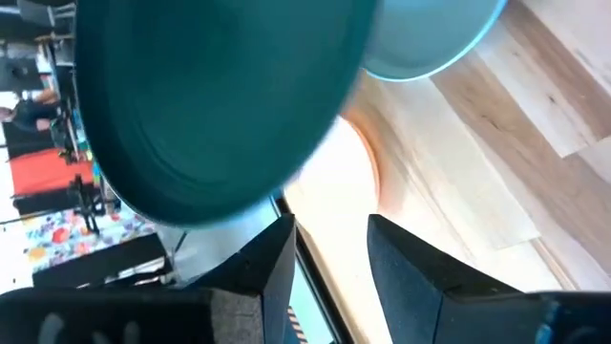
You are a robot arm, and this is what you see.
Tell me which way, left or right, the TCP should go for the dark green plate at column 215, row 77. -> left
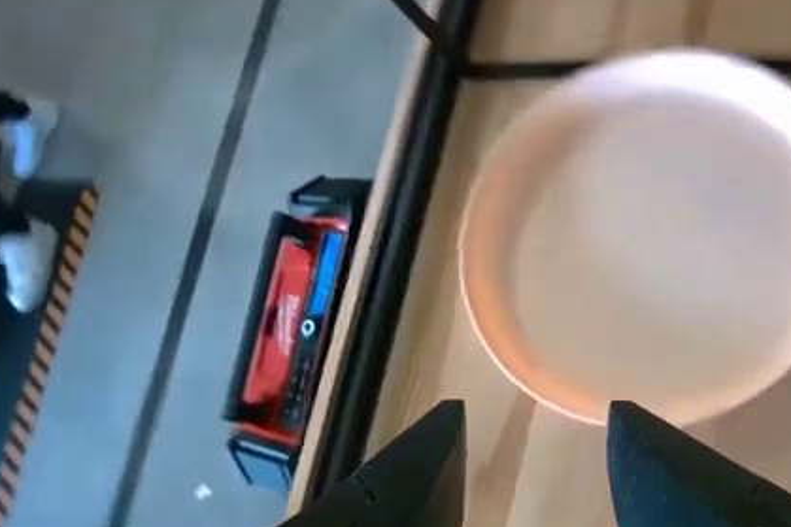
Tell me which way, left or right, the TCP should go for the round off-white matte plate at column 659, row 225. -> right
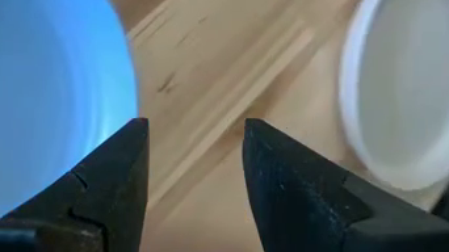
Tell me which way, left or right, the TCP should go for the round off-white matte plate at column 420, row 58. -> right
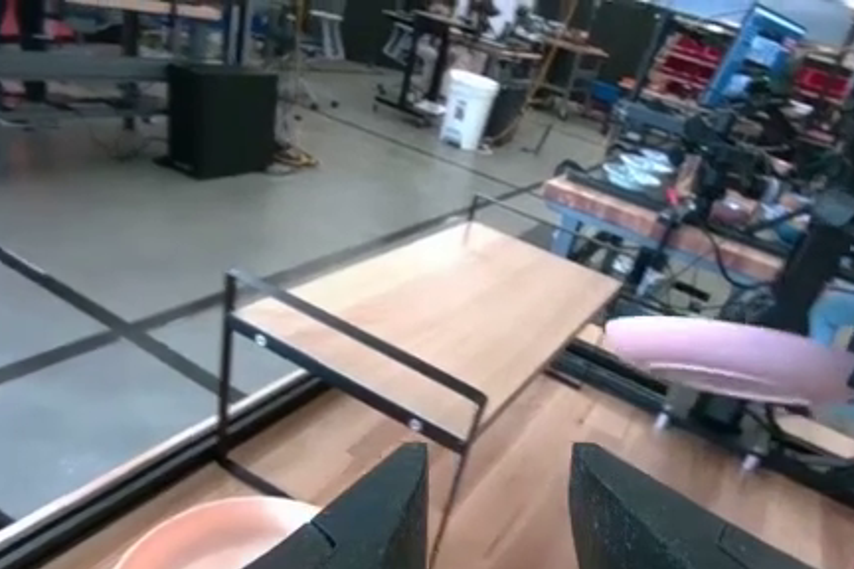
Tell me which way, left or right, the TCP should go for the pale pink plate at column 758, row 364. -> right
